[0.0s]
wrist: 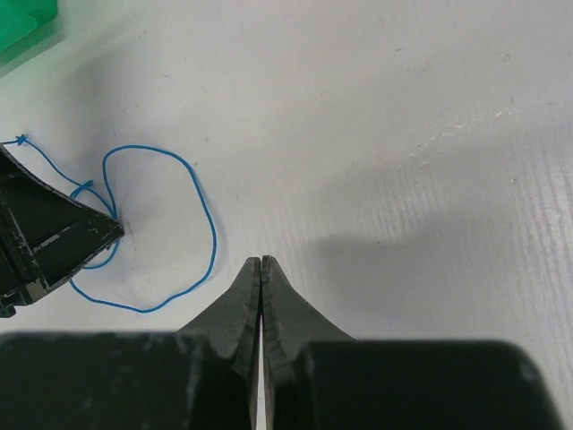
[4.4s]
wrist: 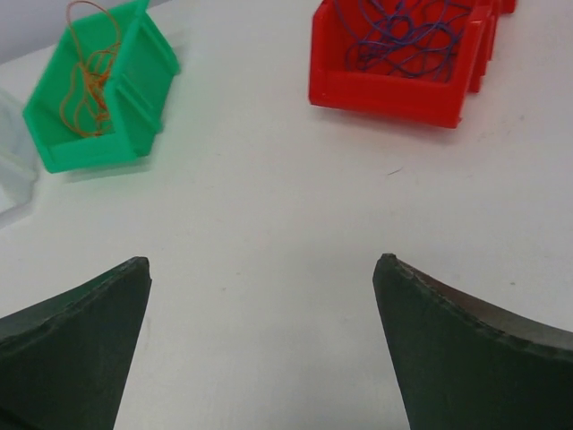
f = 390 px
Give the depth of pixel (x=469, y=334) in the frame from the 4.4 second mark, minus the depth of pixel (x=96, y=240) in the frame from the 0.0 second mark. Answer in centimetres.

-15

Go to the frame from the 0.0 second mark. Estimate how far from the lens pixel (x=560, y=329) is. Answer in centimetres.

16

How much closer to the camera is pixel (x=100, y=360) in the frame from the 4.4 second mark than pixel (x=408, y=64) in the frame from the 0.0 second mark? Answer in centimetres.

8

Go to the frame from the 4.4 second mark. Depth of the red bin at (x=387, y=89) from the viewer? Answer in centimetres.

29

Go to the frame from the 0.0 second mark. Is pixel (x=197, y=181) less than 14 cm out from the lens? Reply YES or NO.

NO.

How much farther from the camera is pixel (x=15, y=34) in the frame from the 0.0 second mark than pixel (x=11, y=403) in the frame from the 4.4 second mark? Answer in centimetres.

21

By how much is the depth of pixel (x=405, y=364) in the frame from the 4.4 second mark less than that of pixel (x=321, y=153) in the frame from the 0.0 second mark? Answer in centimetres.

8

